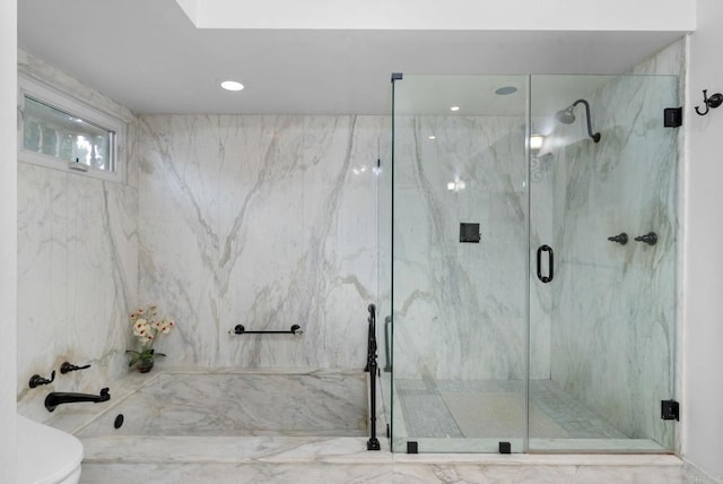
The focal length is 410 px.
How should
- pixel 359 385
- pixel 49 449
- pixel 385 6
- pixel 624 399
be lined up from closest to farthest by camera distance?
pixel 49 449, pixel 385 6, pixel 624 399, pixel 359 385

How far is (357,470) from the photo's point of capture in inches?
67.6

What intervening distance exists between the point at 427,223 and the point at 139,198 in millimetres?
2142

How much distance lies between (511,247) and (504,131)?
0.53m

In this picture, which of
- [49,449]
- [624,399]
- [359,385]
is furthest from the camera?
[359,385]

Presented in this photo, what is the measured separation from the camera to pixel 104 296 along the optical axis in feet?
8.24

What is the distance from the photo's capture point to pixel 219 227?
2.90 metres

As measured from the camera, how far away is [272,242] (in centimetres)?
291

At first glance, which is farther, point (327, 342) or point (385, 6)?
point (327, 342)

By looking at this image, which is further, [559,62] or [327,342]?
[327,342]

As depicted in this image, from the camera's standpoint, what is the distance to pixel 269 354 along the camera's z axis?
9.55 ft

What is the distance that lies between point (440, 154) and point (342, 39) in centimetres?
66

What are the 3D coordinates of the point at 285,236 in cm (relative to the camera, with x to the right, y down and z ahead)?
(-54, -4, 291)

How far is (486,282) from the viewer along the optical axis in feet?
6.30

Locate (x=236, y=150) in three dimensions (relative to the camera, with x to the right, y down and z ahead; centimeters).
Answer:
(-88, -64, 289)

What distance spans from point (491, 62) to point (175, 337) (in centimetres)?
264

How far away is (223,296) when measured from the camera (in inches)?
114

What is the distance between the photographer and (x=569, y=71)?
2.13m

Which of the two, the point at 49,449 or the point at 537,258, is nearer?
the point at 49,449

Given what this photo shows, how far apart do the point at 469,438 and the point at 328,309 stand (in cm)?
134

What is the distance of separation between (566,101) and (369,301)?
5.64ft

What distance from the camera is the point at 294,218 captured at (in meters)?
2.90

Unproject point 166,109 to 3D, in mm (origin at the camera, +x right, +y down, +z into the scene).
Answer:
(-1305, -889, 2746)
